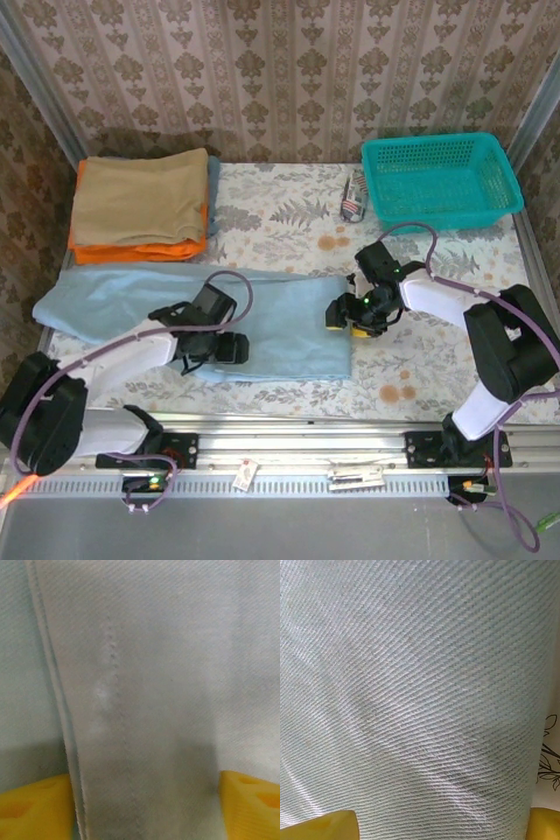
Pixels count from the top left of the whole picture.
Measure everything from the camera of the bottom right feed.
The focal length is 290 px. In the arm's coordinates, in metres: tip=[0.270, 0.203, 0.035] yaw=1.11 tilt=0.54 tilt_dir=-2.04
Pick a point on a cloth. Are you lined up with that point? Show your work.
Cloth: pixel (385, 669)
Going straight down, the gripper lands at: (448, 813)
Error right in the picture ≈ -0.025 m
Error up in the picture ≈ 0.046 m
Picture right, in the arm's axes = (cos(yaw), sin(yaw)) = (cos(1.11), sin(1.11)) = (0.445, 0.896)
Picture up, in the arm's axes = (-sin(yaw), cos(yaw)) = (-0.896, 0.445)
Move = error right × picture right + error up × picture up = -0.025 × (0.445, 0.896) + 0.046 × (-0.896, 0.445) = (-0.052, -0.002) m
Goal = tip + move = (0.270, 0.203) + (-0.052, -0.002) = (0.218, 0.201) m
Length of the move = √((-0.052)² + (-0.002)²) = 0.052 m
Lined up (within 0.02 m)? 0.052 ≥ 0.02, so no
